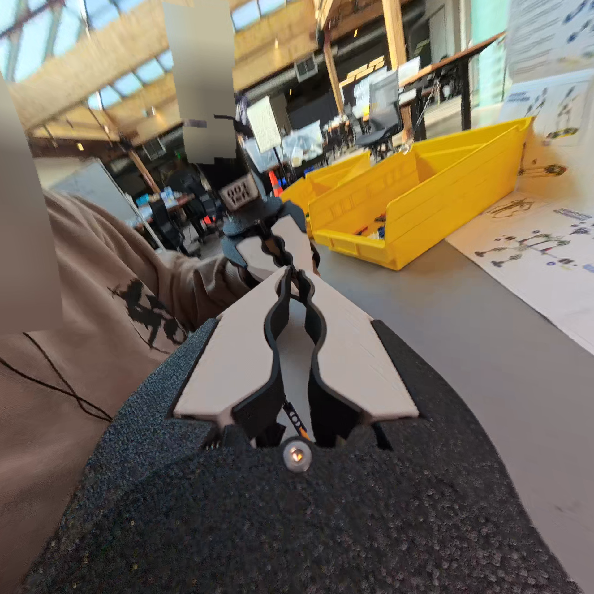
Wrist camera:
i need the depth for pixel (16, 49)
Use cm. 405.9
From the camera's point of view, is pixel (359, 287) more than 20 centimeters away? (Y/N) Y
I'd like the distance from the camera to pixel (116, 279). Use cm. 32.8
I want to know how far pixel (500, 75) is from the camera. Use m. 4.131
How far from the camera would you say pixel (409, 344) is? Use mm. 252
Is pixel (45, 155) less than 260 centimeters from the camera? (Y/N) N
